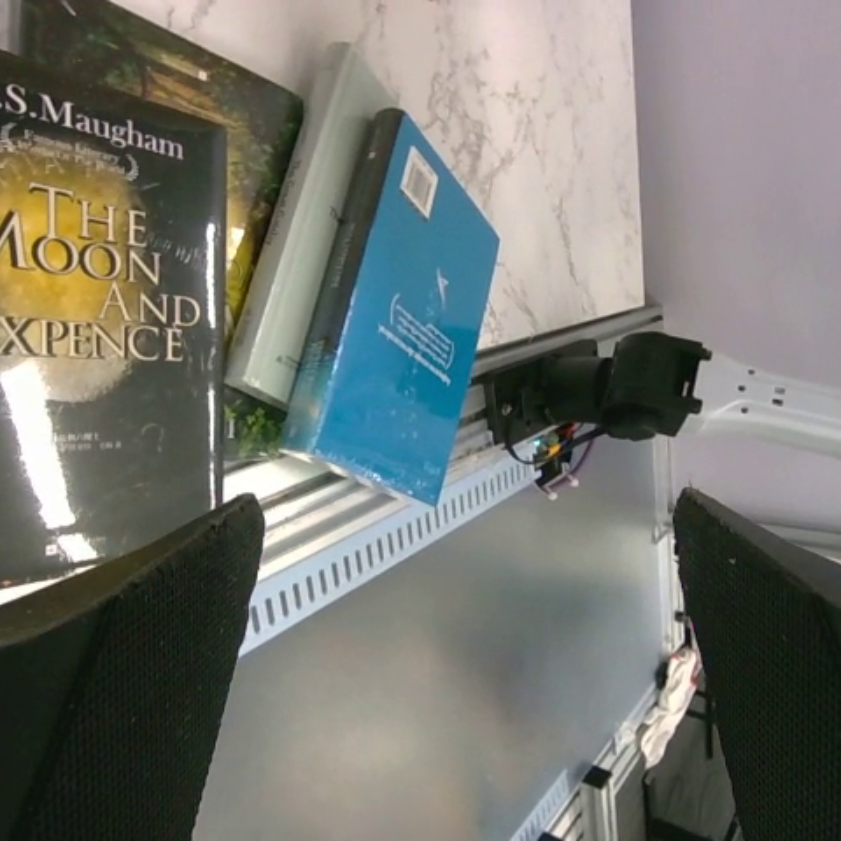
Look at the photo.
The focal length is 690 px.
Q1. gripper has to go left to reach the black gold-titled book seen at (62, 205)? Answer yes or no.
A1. yes

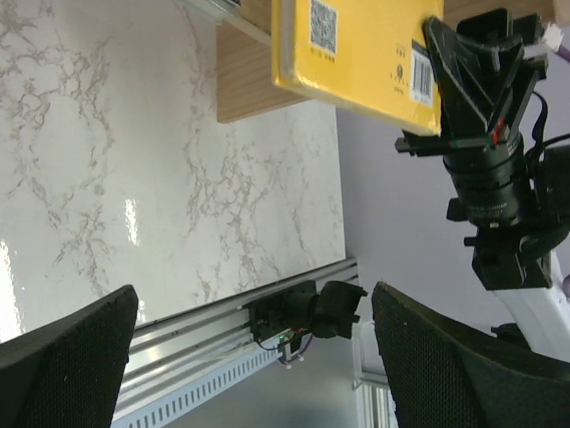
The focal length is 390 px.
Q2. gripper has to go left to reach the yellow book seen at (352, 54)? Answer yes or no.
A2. no

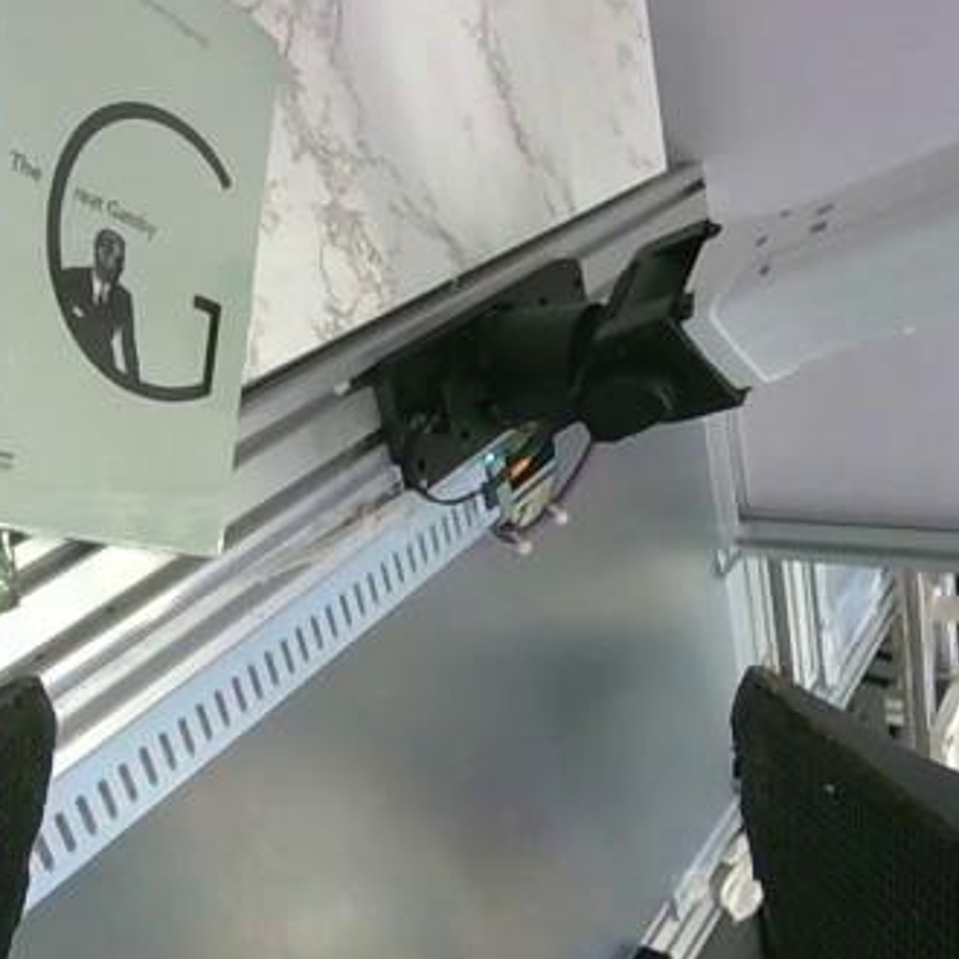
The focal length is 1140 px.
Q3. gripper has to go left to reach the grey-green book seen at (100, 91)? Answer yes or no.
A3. yes

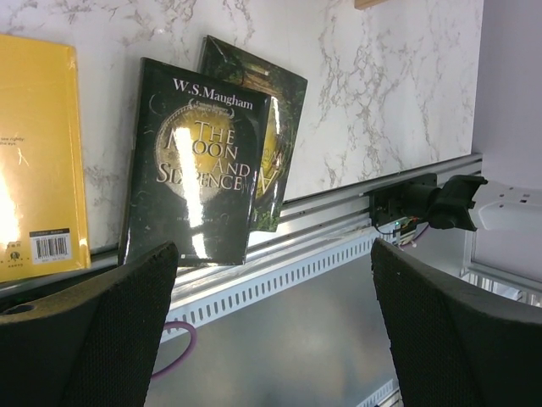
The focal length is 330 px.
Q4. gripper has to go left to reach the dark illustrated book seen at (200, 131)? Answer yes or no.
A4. yes

